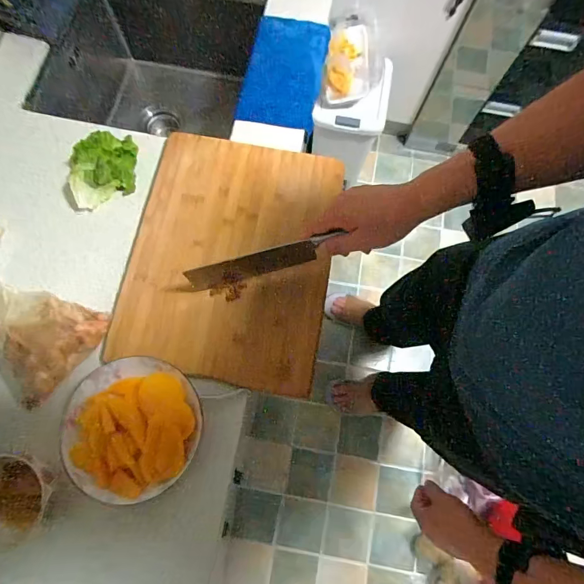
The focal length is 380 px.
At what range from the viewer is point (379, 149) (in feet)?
5.17

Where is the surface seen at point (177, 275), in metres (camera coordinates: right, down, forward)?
(-0.166, -0.023, 0.545)

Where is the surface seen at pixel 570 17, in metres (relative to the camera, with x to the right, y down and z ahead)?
(0.742, -0.731, 0.998)

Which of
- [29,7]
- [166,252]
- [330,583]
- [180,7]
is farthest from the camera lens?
[330,583]

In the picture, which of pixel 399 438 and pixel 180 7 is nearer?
pixel 180 7

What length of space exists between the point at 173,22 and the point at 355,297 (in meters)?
0.97

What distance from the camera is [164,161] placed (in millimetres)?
602

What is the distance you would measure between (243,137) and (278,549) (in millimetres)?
1212

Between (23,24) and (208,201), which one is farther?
(23,24)

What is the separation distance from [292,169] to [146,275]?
11.10 inches

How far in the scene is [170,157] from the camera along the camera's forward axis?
602mm

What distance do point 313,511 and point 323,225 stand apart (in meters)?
1.09

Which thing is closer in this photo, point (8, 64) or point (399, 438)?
point (8, 64)

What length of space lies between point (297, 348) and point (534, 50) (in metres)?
1.17

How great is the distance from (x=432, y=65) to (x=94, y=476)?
4.737 feet

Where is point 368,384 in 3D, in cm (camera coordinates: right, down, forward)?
(26.4, 32.2, 130.2)

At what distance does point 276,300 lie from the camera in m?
0.55

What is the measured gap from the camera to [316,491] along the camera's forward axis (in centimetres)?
124.6

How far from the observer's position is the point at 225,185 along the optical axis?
1.940ft

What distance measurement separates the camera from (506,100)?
123.8 cm

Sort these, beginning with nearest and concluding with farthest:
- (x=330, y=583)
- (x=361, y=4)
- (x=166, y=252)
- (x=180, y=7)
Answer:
(x=166, y=252)
(x=180, y=7)
(x=361, y=4)
(x=330, y=583)

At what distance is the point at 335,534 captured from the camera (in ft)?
3.95

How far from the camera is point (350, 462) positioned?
1.29 metres
